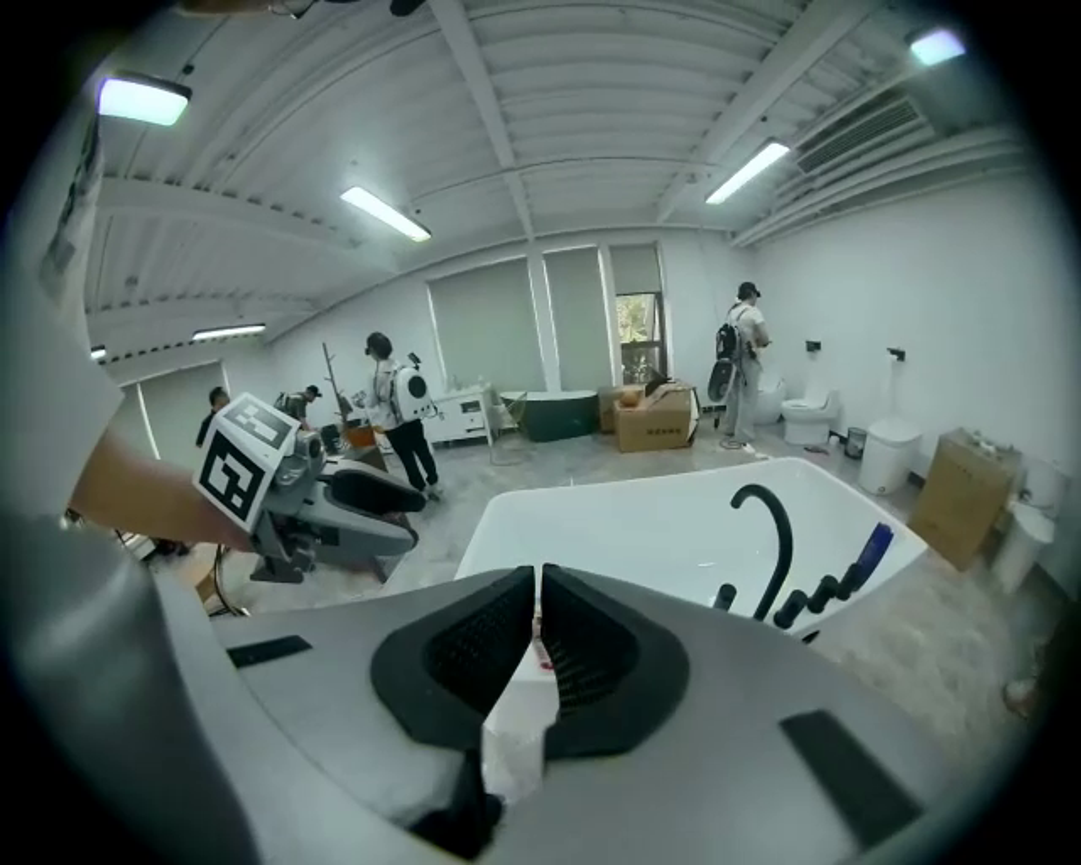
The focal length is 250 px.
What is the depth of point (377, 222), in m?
1.970
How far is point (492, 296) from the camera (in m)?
3.396
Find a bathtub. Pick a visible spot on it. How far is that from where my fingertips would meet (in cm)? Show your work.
Where the fingertips would meet: pixel (526, 554), depth ≈ 10.7 cm
Bathtub: pixel (549, 416), depth ≈ 322.6 cm
Forward = object depth − fingertip depth = 322.6 − 10.7 = 311.9 cm
Right of the fingertips ≈ 10.9 cm
Down from the fingertips ≈ -28.8 cm
Straight-line distance = √(forward² + right² + down²) = √(311.9² + 10.9² + (-28.8)²) = 313.4 cm
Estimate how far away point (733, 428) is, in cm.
257.3
